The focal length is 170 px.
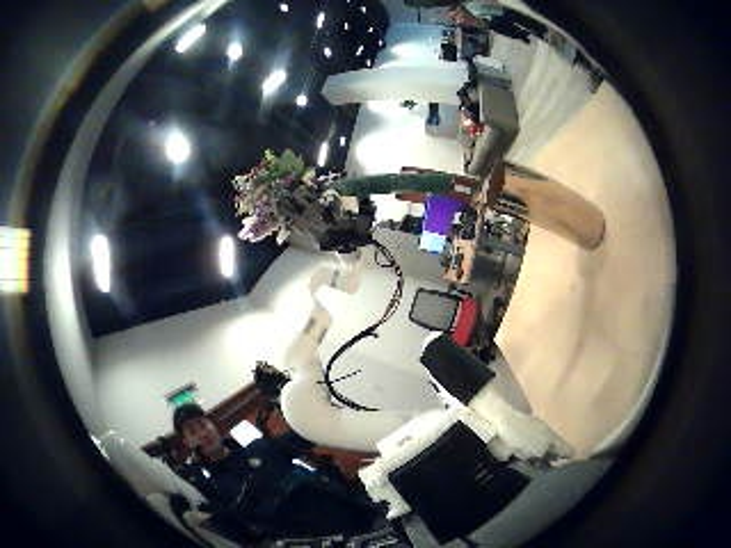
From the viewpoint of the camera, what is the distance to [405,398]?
60.10 inches

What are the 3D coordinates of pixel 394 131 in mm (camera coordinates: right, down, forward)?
(850, -3545, 3632)

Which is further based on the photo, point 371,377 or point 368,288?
point 368,288

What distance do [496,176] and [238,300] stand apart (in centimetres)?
305.5

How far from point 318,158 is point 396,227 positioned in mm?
2304

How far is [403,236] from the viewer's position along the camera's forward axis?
7.884 ft

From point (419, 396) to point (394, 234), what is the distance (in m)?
2.085

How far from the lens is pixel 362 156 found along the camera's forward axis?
4.006m

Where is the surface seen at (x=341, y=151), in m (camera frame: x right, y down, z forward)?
(-0.504, -3.087, 3.968)

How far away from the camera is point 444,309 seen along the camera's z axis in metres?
1.806

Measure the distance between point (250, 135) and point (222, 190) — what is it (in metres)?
0.982

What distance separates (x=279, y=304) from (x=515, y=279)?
3068 mm

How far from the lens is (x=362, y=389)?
1.603m

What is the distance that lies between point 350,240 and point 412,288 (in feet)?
7.209

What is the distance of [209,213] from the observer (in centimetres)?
188.0

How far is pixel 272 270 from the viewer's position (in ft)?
9.331

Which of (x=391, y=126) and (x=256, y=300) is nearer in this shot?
(x=256, y=300)

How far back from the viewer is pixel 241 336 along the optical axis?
5.508 feet

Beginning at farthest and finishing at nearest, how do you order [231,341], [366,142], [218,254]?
1. [366,142]
2. [218,254]
3. [231,341]

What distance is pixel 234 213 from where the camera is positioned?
7.368 feet

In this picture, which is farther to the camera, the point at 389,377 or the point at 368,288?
the point at 368,288

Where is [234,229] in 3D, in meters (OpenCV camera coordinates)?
(-2.002, -0.638, 2.315)

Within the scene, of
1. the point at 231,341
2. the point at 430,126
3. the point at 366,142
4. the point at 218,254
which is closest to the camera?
the point at 231,341
